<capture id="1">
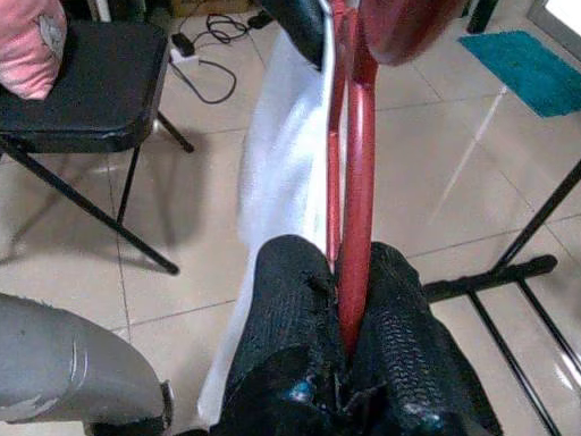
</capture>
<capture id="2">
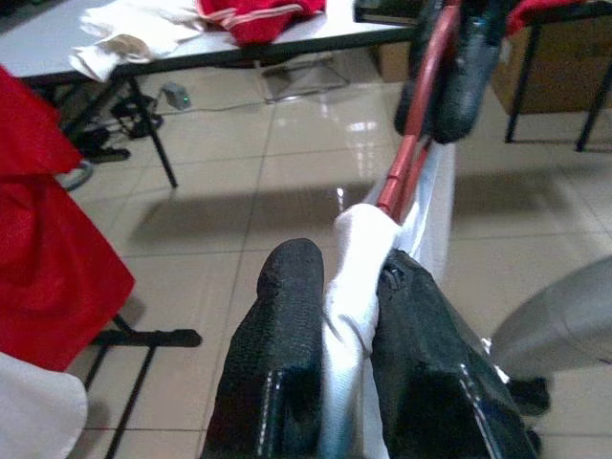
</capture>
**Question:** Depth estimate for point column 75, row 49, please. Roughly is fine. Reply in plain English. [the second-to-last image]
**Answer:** 91 centimeters, roughly.

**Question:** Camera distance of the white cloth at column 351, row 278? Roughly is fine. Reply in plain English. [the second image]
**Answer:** I'd estimate 8 centimeters.

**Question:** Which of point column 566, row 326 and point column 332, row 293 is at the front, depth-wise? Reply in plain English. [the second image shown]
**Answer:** Point column 332, row 293 is closest.

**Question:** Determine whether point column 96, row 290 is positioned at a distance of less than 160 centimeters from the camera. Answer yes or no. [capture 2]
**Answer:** yes

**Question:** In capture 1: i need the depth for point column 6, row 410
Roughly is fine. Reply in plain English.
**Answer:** Somewhere near 33 centimeters.

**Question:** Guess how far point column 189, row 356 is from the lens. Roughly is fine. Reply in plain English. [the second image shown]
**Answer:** 101 centimeters from the camera.

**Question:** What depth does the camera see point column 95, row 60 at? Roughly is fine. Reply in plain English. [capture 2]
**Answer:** 61 centimeters.

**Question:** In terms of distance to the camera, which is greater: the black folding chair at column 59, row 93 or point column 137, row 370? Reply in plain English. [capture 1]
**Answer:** Looks like the black folding chair at column 59, row 93.

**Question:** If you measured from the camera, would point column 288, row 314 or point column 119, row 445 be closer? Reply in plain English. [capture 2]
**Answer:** Point column 288, row 314 sits closer.

